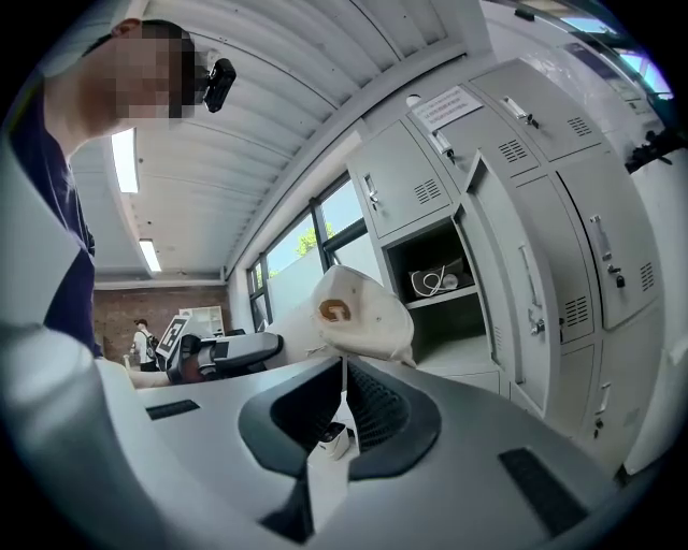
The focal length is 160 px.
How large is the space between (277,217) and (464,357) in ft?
7.72

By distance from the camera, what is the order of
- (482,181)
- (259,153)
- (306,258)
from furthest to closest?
(306,258) → (259,153) → (482,181)

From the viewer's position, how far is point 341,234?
1.60 metres

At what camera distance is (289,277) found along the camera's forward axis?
2.33 metres

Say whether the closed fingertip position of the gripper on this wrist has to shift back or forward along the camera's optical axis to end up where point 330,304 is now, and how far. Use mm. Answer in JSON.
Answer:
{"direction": "forward", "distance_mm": 86}

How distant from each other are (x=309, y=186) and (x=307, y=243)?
0.72 metres

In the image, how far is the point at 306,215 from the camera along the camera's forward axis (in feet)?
6.85

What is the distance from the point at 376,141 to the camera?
0.53m

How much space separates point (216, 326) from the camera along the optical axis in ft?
10.52

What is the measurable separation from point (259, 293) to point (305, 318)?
331.4 centimetres

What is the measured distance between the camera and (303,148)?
4.666ft

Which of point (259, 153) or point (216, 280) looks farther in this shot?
point (216, 280)

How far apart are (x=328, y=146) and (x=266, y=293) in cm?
250.9

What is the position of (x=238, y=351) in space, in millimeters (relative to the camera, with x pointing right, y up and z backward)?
(-113, -82, -145)

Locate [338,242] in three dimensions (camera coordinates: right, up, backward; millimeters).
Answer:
(-67, 327, -1627)

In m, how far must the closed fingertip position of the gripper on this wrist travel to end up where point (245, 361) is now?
0.11

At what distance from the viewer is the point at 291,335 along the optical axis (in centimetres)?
16.9

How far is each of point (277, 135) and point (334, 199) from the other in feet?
2.97

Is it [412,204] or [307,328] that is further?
[412,204]

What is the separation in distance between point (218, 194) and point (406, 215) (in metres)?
2.34

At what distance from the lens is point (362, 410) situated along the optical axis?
0.08 m

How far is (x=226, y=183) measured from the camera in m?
1.56

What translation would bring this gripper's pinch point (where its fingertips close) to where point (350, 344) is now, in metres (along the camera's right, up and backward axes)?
(0.013, -0.016, -0.046)

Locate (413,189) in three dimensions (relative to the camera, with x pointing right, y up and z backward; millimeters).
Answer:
(216, 267, -456)

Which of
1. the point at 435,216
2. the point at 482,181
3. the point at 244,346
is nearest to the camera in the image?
the point at 244,346

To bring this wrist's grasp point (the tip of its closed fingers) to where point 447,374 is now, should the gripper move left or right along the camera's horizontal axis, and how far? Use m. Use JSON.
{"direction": "right", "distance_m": 0.313}

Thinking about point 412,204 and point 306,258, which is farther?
point 306,258
